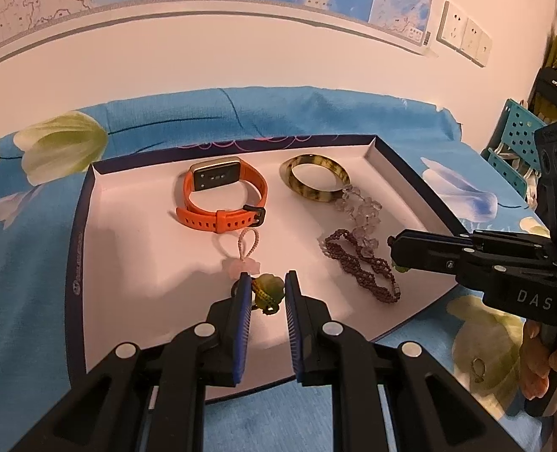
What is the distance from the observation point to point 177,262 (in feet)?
0.53

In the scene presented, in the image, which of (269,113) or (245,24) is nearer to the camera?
(245,24)

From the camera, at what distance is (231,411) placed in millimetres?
111

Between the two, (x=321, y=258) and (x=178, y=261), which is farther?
(x=321, y=258)

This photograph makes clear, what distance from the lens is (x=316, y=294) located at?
0.17 meters

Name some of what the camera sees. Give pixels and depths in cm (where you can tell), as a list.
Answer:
- clear bead bracelet (361, 212)
- dark red beaded bracelet (361, 267)
- blue flowered cloth (2, 279)
- small ring (478, 366)
- orange watch (222, 199): 20.5 cm
- green pendant (268, 290): 12.1 cm

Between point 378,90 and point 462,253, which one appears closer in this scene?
point 462,253

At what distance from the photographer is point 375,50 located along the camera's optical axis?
30.2 cm

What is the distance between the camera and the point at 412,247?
0.14m

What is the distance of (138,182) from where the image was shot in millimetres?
197

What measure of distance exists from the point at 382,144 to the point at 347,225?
124 millimetres

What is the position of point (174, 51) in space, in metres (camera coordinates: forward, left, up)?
(0.213, 0.108, 0.184)

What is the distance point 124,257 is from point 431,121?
55.3cm

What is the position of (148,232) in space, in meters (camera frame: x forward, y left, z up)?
(0.172, 0.094, -0.005)

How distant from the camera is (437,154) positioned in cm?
35.5

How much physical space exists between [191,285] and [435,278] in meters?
0.19

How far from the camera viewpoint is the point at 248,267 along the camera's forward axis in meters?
0.17

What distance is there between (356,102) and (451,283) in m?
0.28
